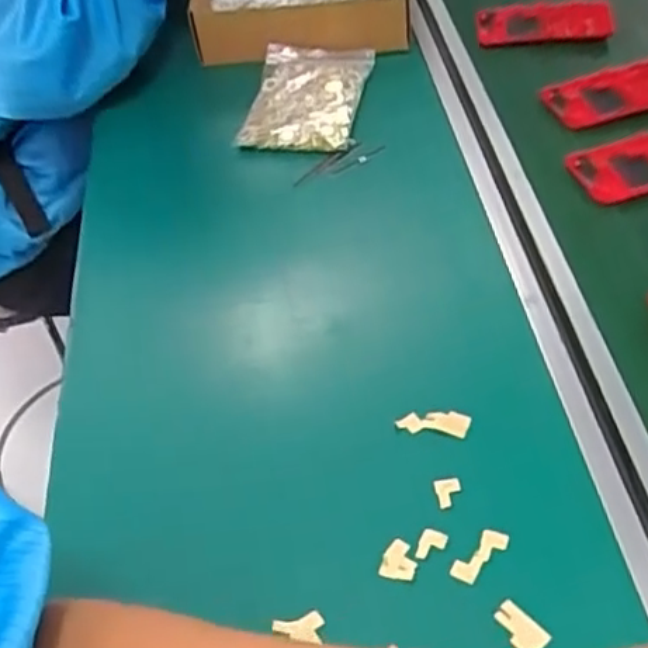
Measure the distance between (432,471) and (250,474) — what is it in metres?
0.24

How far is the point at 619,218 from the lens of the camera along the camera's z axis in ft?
2.10

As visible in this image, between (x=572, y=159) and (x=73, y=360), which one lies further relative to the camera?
(x=73, y=360)

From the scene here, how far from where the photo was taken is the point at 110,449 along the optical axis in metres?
1.14

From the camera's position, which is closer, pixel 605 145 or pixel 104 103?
pixel 605 145

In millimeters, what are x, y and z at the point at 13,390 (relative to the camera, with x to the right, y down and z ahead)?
(-600, 129, 1630)

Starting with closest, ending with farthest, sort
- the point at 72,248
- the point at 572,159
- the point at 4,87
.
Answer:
the point at 572,159 → the point at 4,87 → the point at 72,248

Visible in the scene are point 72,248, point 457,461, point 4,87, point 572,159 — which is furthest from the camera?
point 457,461

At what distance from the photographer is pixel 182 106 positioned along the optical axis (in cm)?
81.3

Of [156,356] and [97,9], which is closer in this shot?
[97,9]

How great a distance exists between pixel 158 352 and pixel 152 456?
159 mm

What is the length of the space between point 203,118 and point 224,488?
0.52 meters

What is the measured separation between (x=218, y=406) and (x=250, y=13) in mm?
496

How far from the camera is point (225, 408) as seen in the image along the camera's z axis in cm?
108.2

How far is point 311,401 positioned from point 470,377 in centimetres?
20.5

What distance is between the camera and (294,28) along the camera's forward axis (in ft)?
2.53

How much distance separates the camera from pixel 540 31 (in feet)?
2.66

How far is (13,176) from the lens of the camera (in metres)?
0.88

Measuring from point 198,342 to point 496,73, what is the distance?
478 millimetres

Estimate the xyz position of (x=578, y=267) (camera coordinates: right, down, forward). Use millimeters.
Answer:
(205, -45, 671)

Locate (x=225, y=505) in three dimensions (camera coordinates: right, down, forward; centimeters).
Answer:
(-13.4, 24.8, 113.7)

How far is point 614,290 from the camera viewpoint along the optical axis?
2.251ft

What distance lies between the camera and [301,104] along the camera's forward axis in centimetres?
70.2
